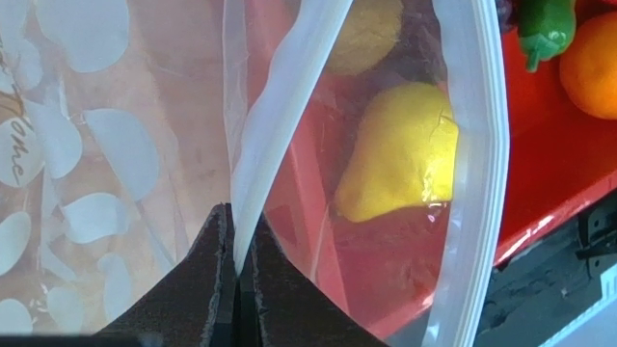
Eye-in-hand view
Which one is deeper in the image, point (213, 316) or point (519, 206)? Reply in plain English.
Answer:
Farther: point (519, 206)
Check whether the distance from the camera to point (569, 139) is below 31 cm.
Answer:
no
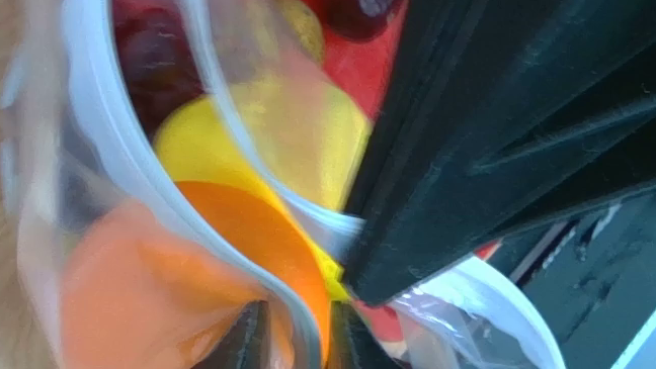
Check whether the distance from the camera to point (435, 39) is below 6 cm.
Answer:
no
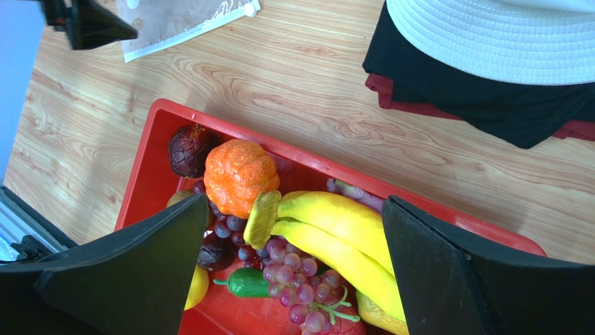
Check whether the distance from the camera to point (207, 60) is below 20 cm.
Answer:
no
